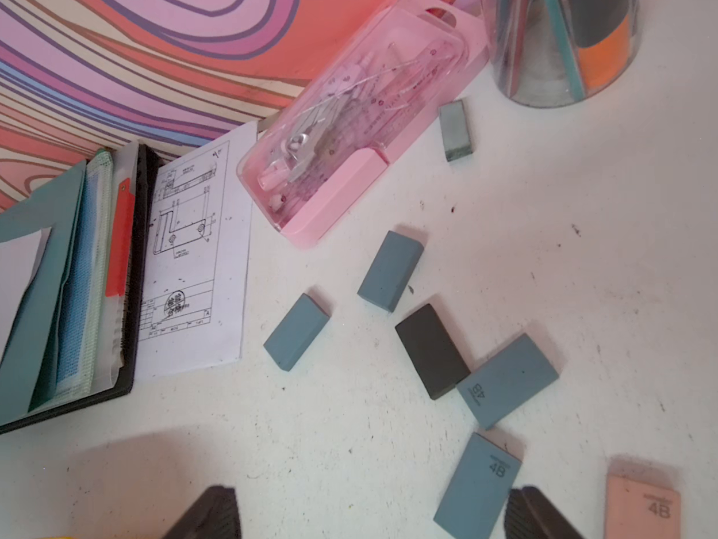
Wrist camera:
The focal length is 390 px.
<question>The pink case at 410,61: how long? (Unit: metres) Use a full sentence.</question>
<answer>Lengthwise, the pink case at 410,61 comes in at around 0.206 m.</answer>
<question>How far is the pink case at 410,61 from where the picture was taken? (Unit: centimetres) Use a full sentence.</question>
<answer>The z-distance from the camera to the pink case at 410,61 is 29.0 cm.</answer>
